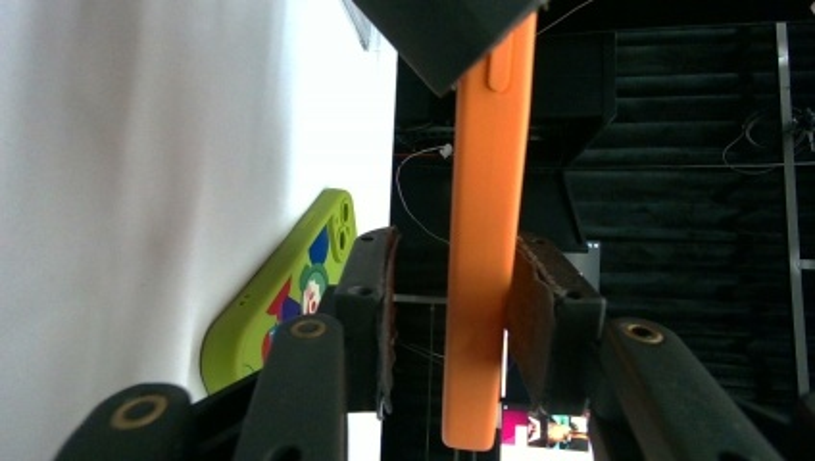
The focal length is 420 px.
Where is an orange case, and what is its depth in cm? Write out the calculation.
Pixel: (496, 83)
Edges: (452, 227), (515, 232)
Span in pixels = √((515 - 452)² + (232 - 227)²) = 63 px
Actual span ≈ 1.2 cm
Distance = focal length × actual span / span in pixels = 420 × 1.2 / 63 = 8.0 cm
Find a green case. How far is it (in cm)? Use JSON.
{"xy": [281, 292], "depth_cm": 18.2}
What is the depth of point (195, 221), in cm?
14.1
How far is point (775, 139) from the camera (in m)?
1.64
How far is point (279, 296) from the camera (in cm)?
17.9
